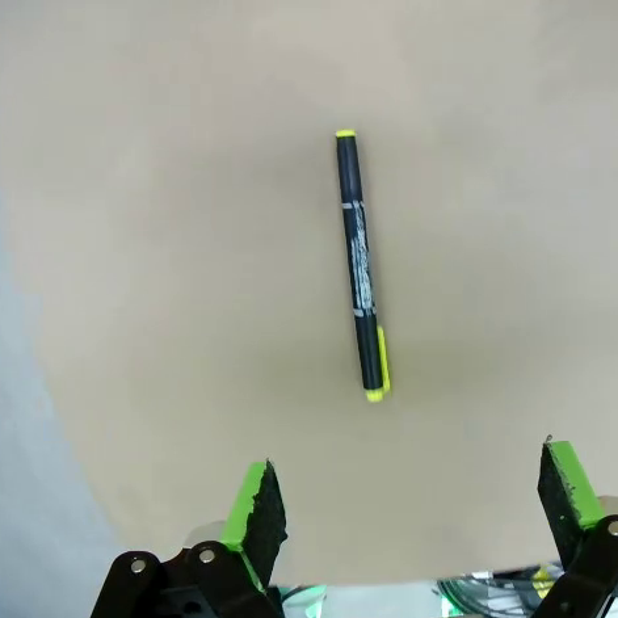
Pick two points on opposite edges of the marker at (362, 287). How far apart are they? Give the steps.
Physical size ≈ 13.7 cm
Edges: (340, 130), (379, 400)
Size in the image = √((379 - 340)² + (400 - 130)²) = 273 px
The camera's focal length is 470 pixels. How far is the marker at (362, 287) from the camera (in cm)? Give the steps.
Depth = focal length × physical size / size in the image = 470 × 13.7 / 273 = 23.6 cm
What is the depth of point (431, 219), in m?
0.226
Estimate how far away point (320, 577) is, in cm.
30.2
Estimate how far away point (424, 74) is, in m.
0.206
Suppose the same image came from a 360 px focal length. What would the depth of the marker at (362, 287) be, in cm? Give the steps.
Depth = focal length × physical size / size in the image = 360 × 13.7 / 273 = 18.1 cm
